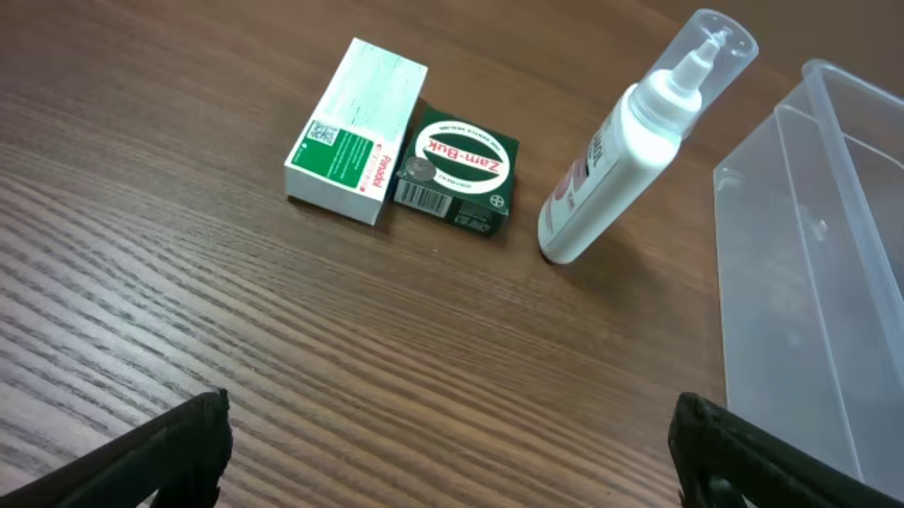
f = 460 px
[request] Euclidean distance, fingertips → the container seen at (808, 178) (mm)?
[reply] roughly 273 mm
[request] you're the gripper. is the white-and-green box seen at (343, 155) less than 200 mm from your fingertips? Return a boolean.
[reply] true
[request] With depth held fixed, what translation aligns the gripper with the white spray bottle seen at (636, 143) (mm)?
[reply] right: 81 mm / up: 28 mm
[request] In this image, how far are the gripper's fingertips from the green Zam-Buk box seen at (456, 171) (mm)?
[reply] roughly 180 mm
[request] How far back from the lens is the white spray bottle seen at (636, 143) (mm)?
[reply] roughly 200 mm
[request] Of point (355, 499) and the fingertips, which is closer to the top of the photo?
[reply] the fingertips
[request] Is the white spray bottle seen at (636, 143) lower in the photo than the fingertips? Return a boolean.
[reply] false
